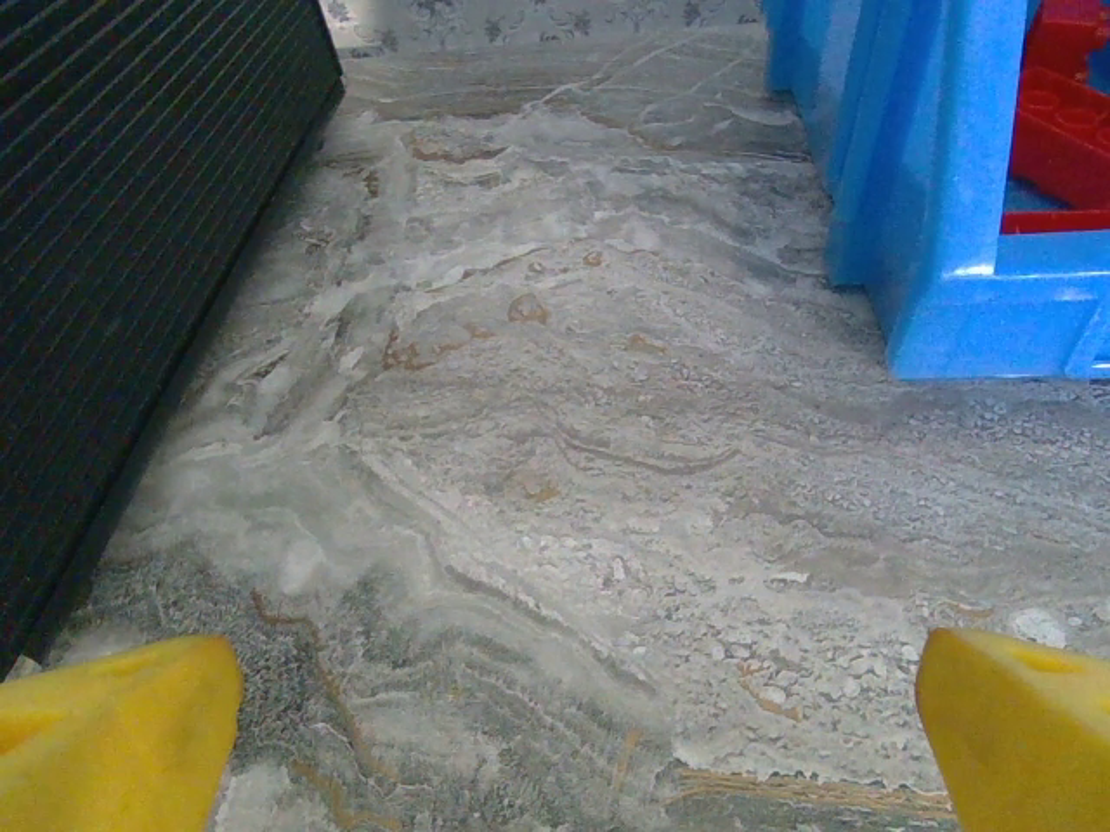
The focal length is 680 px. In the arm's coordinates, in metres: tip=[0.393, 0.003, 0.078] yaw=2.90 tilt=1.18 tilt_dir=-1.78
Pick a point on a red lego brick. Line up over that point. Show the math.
Red lego brick: at (1062, 120)
Going straight down, the gripper lands at: (596, 788)
Gap right in the picture ~ 0.168 m
Gap up in the picture ~ 0.197 m
Picture right, in the arm's axes = (cos(yaw), sin(yaw)) = (cos(2.90), sin(2.90)) = (-0.971, 0.239)
Picture up, in the arm's axes = (-sin(yaw), cos(yaw)) = (-0.239, -0.971)
Move = gap right * picture right + gap up * picture up = 0.168 * (-0.971, 0.239) + 0.197 * (-0.239, -0.971) = (-0.210, -0.151) m
Target = tip + move = (0.393, 0.003) + (-0.210, -0.151) = (0.183, -0.148) m
Length of the move = sqrt((-0.210)**2 + (-0.151)**2) = 0.259 m
Lined up to begin with (within 0.02 m)? 0.259 >= 0.02, so no
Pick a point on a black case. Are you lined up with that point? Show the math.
Black case: at (156, 117)
Going straight down, the gripper lands at: (596, 788)
Gap right in the picture ~ -0.119 m
Gap up in the picture ~ 0.158 m
Picture right, in the arm's axes = (cos(yaw), sin(yaw)) = (cos(2.90), sin(2.90)) = (-0.971, 0.239)
Picture up, in the arm's axes = (-sin(yaw), cos(yaw)) = (-0.239, -0.971)
Move = gap right * picture right + gap up * picture up = -0.119 * (-0.971, 0.239) + 0.158 * (-0.239, -0.971) = (0.078, -0.182) m
Target = tip + move = (0.393, 0.003) + (0.078, -0.182) = (0.471, -0.179) m
Length of the move = sqrt(0.078**2 + (-0.182)**2) = 0.198 m
Lined up (within 0.02 m)? 0.198 >= 0.02, so no
